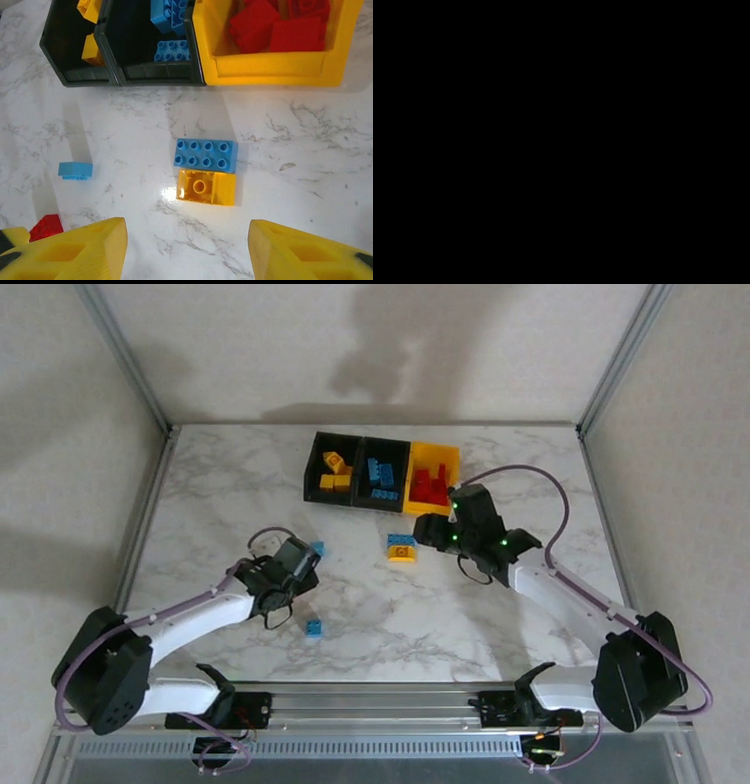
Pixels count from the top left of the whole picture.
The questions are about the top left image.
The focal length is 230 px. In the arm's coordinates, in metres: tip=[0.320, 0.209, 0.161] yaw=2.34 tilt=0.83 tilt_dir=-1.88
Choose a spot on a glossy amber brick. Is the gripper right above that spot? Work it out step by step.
Glossy amber brick: at (207, 188)
Spot straight below the gripper: (258, 217)
Gap right in the image ≈ -0.042 m
Gap up in the image ≈ 0.027 m
Image right, in the arm's axes = (cos(yaw), sin(yaw)) = (cos(2.34), sin(2.34)) = (-0.696, 0.718)
Image up, in the arm's axes = (-sin(yaw), cos(yaw)) = (-0.718, -0.696)
Move = gap right * image right + gap up * image up = -0.042 * (-0.696, 0.718) + 0.027 * (-0.718, -0.696) = (0.010, -0.049) m
Target = tip + move = (0.320, 0.209) + (0.010, -0.049) = (0.330, 0.160) m
Distance to move = sqrt(0.010^2 + (-0.049)^2) = 0.050 m
Lined up (within 0.02 m)? 0.050 >= 0.02, so no
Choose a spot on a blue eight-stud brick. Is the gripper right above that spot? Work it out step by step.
Blue eight-stud brick: at (205, 155)
Spot straight below the gripper: (258, 217)
Gap right in the image ≈ -0.044 m
Gap up in the image ≈ 0.059 m
Image right, in the arm's axes = (cos(yaw), sin(yaw)) = (cos(2.34), sin(2.34)) = (-0.696, 0.718)
Image up, in the arm's axes = (-sin(yaw), cos(yaw)) = (-0.718, -0.696)
Move = gap right * image right + gap up * image up = -0.044 * (-0.696, 0.718) + 0.059 * (-0.718, -0.696) = (-0.012, -0.073) m
Target = tip + move = (0.320, 0.209) + (-0.012, -0.073) = (0.308, 0.136) m
Distance to move = sqrt((-0.012)^2 + (-0.073)^2) = 0.074 m
Lined up (within 0.02 m)? 0.074 >= 0.02, so no
